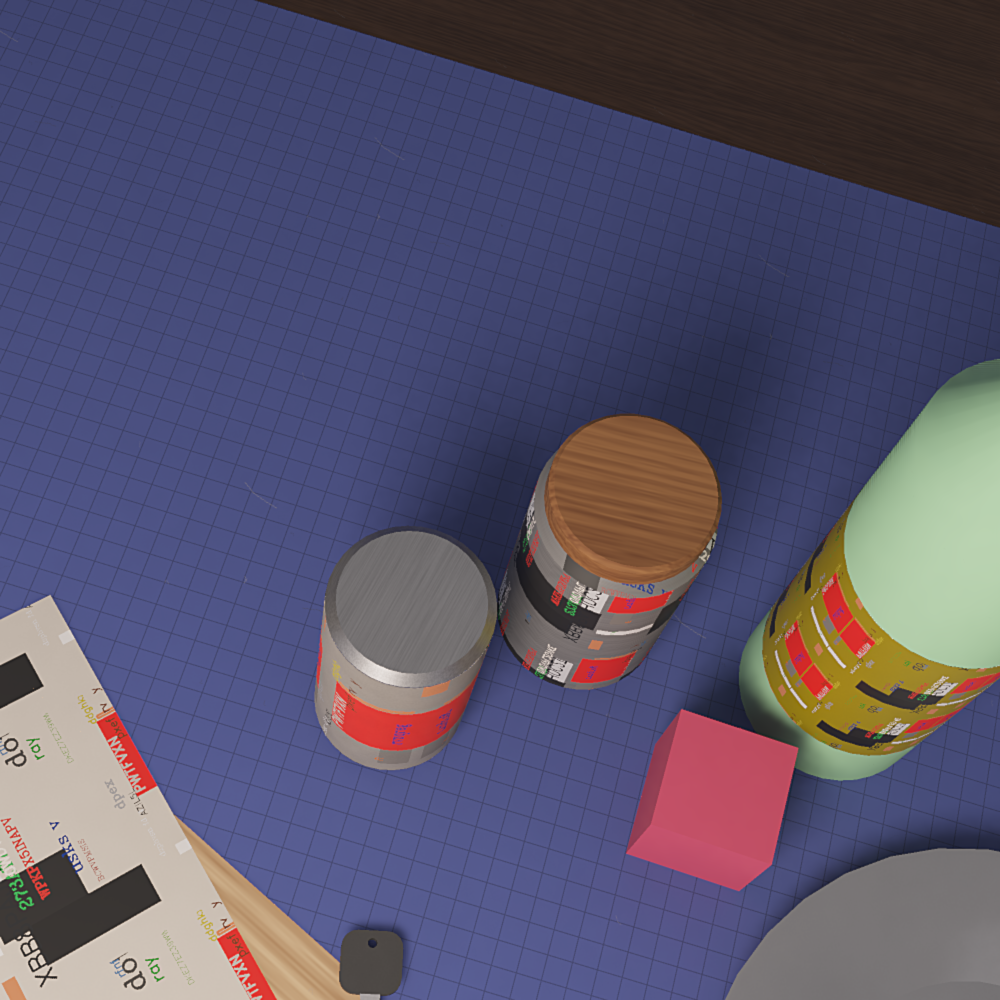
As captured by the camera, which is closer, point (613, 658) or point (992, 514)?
point (992, 514)

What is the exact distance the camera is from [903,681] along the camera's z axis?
2.153 feet

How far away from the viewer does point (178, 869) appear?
0.718 m

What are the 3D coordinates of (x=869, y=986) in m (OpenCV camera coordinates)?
(0.157, 0.207, 0.729)

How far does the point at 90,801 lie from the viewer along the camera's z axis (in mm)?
725

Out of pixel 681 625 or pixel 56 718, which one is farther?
pixel 681 625

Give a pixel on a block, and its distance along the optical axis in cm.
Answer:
[713, 801], 70.7 cm

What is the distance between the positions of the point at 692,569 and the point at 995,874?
208 mm

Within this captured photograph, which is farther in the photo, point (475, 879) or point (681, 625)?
point (681, 625)

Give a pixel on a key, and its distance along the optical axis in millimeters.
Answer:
(371,964), 709 millimeters

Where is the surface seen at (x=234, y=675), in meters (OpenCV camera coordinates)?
(-0.117, 0.077, 0.757)

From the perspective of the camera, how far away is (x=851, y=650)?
0.663m

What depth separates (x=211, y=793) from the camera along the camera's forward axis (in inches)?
28.88

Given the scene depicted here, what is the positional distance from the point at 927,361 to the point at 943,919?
28.5cm

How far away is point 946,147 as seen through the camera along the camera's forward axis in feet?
5.858

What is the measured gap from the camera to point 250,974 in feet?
2.310

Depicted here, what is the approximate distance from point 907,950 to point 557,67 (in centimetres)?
121.4

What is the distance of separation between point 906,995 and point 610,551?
0.246 meters

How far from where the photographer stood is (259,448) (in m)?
0.804
